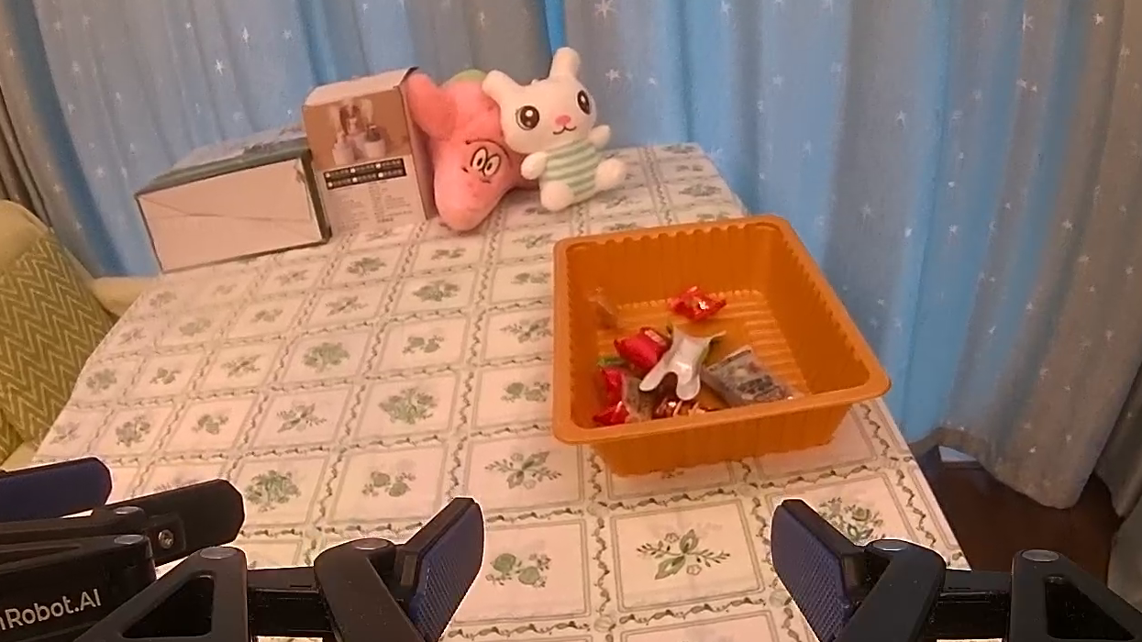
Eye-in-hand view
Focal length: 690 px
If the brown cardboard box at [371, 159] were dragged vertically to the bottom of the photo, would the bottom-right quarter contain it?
No.
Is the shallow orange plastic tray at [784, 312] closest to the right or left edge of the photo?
Right.
